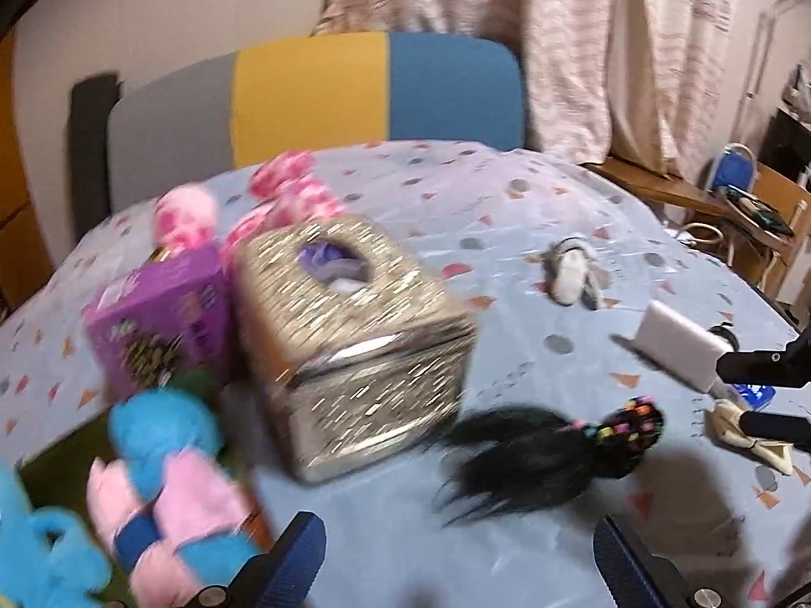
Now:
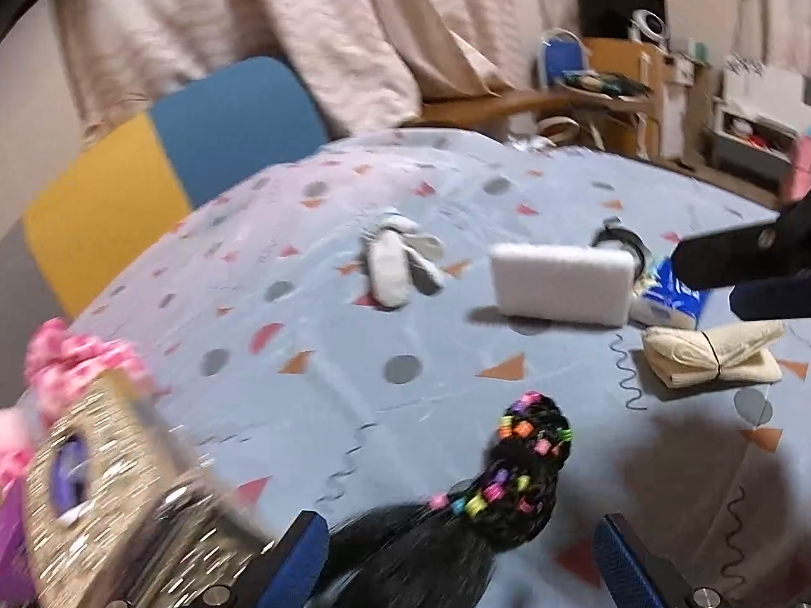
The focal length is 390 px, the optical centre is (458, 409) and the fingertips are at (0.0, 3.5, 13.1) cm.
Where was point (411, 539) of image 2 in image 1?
[548, 438]
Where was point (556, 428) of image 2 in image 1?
[656, 422]
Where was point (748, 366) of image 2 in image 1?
[772, 452]
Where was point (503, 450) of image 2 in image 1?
[626, 415]
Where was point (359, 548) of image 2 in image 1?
[509, 429]
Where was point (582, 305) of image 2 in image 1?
[686, 366]
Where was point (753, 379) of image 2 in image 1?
[773, 463]
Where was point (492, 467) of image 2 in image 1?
[618, 420]
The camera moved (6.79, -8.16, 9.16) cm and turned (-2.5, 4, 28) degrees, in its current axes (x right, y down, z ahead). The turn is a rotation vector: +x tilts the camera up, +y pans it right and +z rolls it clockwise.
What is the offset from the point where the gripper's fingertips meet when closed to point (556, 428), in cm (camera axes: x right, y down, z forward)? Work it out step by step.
In image 1: (656, 422)
Lens distortion: too large to triangulate
Depth by eye ≈ 19.0 cm
Right of the camera = (x - centre x) · depth / focal length = (556 - 458) · 19.0 / 390 = 4.8 cm
Down from the camera = (y - centre y) · depth / focal length = (428 - 409) · 19.0 / 390 = 0.9 cm
From the fingertips = (right, down, depth) - fingertips = (4.8, 0.9, 19.0) - (0.0, 3.5, 13.1) = (4.8, -2.6, 5.9) cm
Between the fingers? no
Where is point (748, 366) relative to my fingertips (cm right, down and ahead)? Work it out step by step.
In image 1: (772, 452)
Lens distortion: too large to triangulate
Depth by eye ≈ 20.1 cm
Right of the camera ≈ 18.8 cm
Down from the camera ≈ -2.8 cm
From the fingertips = (right, down, depth) - fingertips = (18.8, -2.8, 20.1) - (0.0, 3.5, 13.1) = (18.8, -6.3, 7.0) cm
Between the fingers? no
